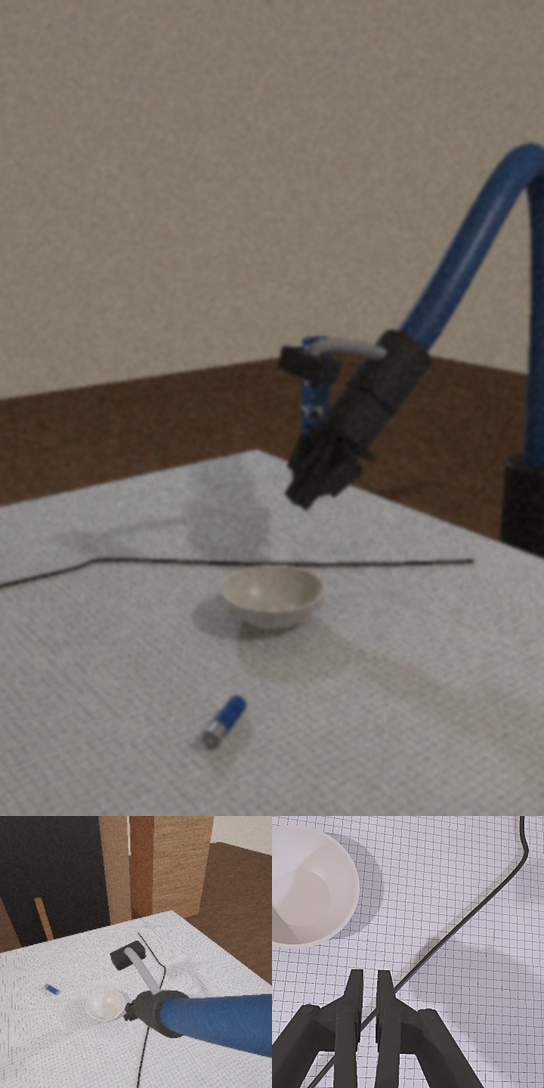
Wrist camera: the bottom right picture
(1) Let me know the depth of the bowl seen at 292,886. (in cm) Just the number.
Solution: 19.6
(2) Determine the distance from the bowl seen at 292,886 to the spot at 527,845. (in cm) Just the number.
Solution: 23.9
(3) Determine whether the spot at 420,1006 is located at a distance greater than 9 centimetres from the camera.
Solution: yes
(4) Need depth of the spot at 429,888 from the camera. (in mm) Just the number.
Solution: 235
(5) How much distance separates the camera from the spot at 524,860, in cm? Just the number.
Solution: 26.3
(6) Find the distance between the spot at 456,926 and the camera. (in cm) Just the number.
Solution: 23.3
